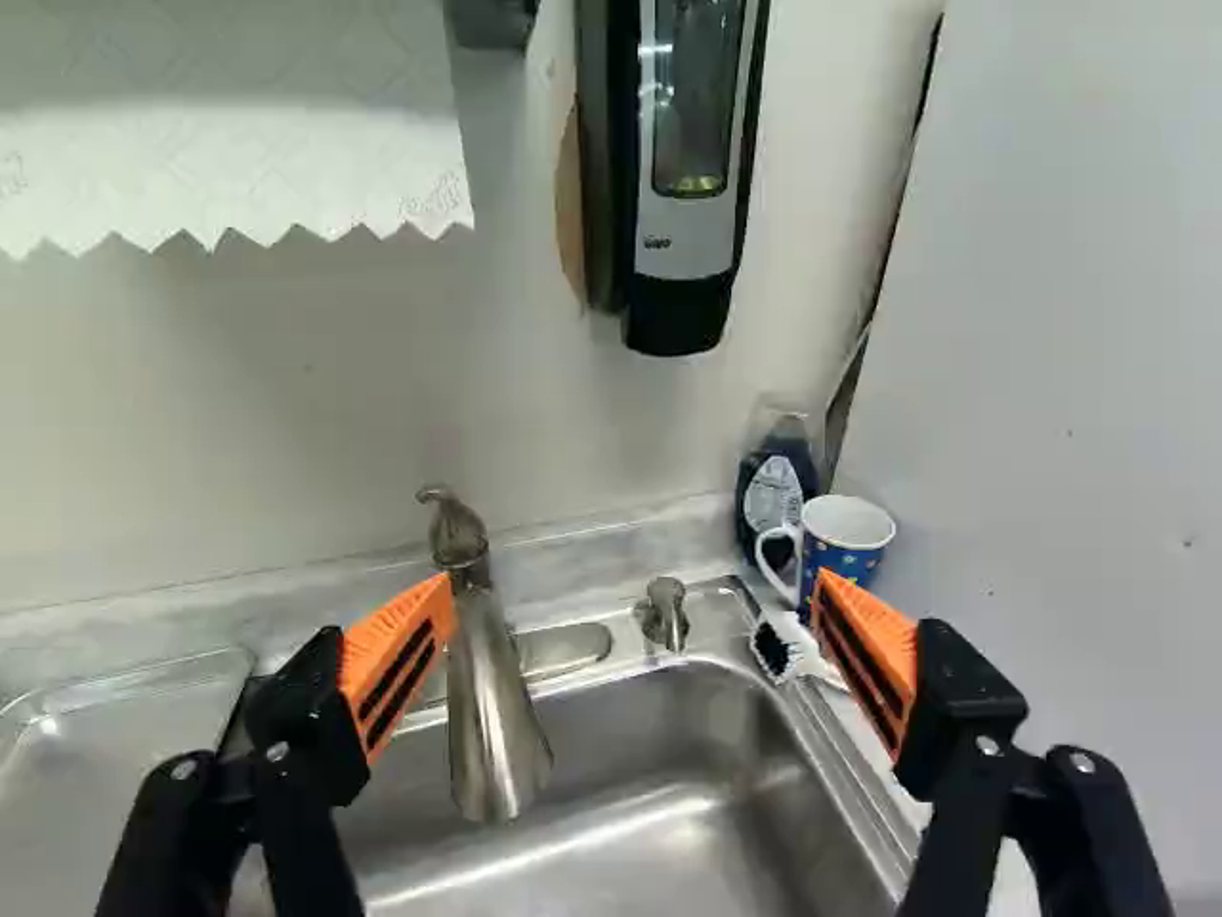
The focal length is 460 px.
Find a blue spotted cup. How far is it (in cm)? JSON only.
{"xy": [846, 533], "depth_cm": 44.4}
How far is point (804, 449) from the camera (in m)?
0.498
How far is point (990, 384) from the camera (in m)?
0.343
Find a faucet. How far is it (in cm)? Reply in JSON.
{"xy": [499, 744], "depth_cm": 22.8}
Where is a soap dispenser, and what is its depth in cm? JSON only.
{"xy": [669, 67], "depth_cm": 27.2}
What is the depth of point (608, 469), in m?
0.521
